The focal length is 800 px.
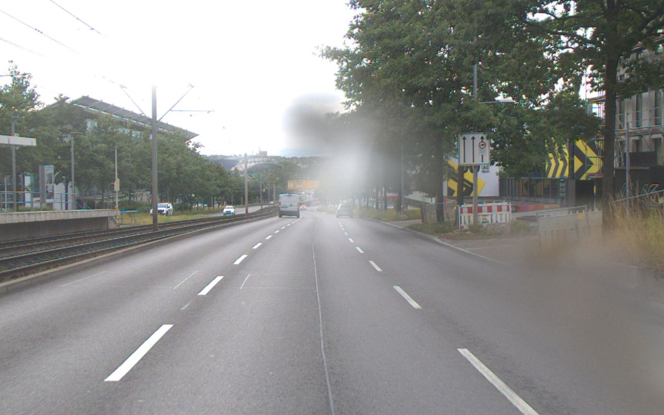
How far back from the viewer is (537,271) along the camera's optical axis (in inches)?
681

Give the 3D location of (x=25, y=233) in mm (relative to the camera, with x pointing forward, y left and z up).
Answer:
(33790, 13110, -1057)

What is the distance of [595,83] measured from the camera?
16.9 metres

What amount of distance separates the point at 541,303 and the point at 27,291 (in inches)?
313

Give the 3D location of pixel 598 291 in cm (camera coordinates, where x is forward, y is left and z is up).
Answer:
(1364, -451, -135)

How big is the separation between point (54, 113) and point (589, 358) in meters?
65.3

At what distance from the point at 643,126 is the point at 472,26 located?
2447cm

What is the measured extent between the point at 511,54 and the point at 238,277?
32.3 feet

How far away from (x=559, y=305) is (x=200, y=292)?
555cm

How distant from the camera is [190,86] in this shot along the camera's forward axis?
41219 mm

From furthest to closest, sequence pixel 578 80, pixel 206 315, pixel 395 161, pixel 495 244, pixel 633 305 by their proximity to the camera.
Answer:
pixel 395 161
pixel 495 244
pixel 578 80
pixel 633 305
pixel 206 315

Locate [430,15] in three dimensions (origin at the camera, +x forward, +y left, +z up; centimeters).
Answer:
(1899, -234, 436)

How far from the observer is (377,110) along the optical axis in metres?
36.4

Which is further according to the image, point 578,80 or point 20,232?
point 20,232

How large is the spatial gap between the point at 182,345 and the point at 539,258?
1350 cm

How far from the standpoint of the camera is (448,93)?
36.3 meters

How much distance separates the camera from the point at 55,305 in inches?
435

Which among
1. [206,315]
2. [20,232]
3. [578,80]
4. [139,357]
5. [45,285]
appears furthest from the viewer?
[20,232]

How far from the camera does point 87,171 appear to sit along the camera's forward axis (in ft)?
252

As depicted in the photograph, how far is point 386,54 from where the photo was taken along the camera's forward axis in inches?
1490

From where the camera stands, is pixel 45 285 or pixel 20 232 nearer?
pixel 45 285

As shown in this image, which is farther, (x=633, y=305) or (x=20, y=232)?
(x=20, y=232)

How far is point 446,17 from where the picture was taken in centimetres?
1866
